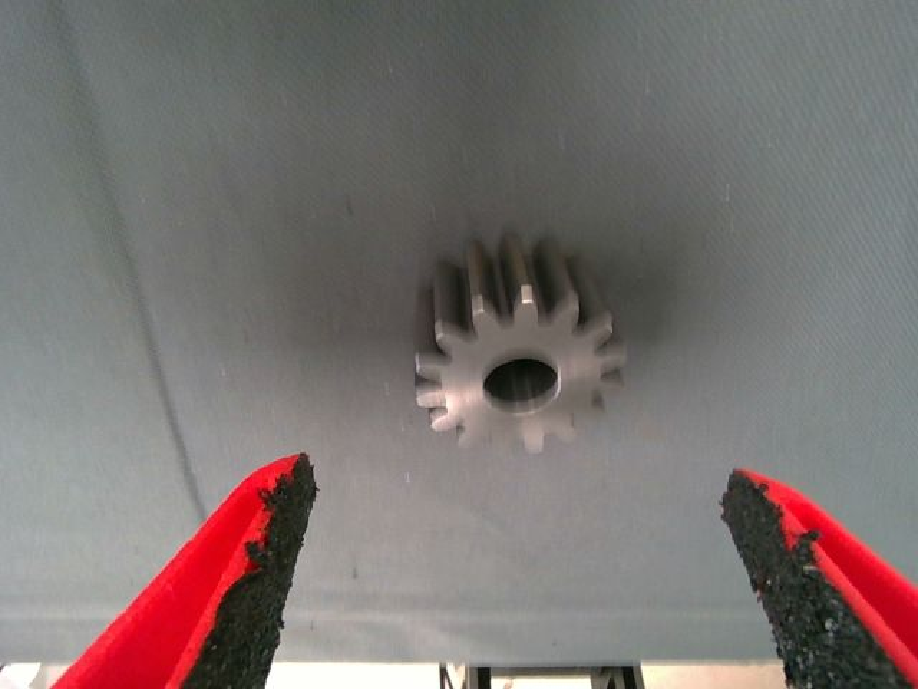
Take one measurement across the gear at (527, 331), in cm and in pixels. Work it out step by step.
Real size ≈ 4.0 cm
Endpoints: (502, 429), (550, 243)
Size in pixels = √((550 - 502)² + (429 - 243)²) = 192 px
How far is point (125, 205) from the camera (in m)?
0.105
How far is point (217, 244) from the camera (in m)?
0.111
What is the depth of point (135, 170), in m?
0.101
